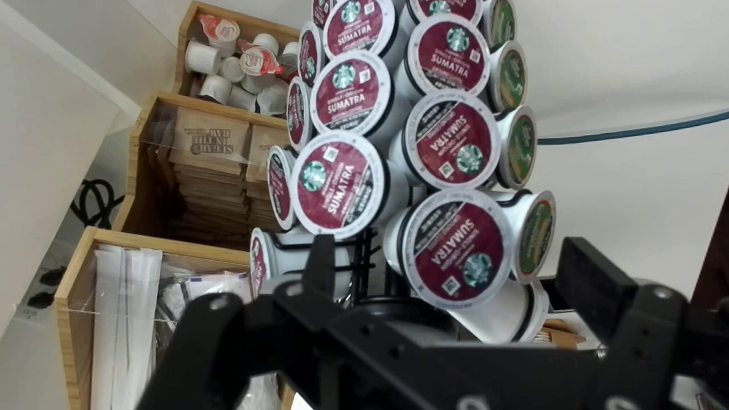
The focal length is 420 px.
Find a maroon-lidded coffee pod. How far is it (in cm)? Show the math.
Pixel: (459, 248)
Edge pixels: (413, 287), (501, 208)
Apparent span = √((501 − 413)² + (287 − 208)²) = 118 px
Real span ≈ 5.2 cm
Distance = focal length × real span ÷ apparent span = 420 × 5.2 ÷ 118 = 18.5 cm
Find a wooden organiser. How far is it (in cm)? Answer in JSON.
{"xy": [136, 241], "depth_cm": 30.2}
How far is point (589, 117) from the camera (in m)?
0.53
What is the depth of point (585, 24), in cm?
42.8
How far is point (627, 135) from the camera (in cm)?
54.0
